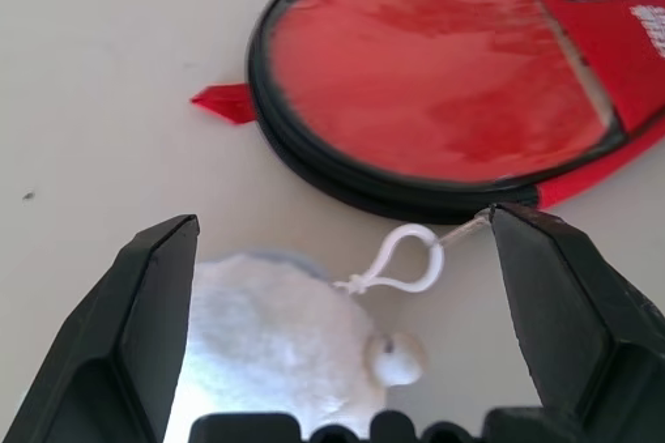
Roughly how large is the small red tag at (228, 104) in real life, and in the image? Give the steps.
Real size ~ 2.6 cm
Edges: (200, 106), (253, 103)
Size in the image = sqrt((253 - 200)**2 + (106 - 103)**2) = 53 px
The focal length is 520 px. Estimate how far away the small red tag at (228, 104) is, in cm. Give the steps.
Distance from the camera = focal length * real size / size in the image = 520 * 2.6 / 53 = 25.5 cm
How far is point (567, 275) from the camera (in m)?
0.09
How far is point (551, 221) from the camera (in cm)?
10.1
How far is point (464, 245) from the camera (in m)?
0.21
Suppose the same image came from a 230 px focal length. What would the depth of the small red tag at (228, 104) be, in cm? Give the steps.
Distance from the camera = focal length * real size / size in the image = 230 * 2.6 / 53 = 11.3 cm
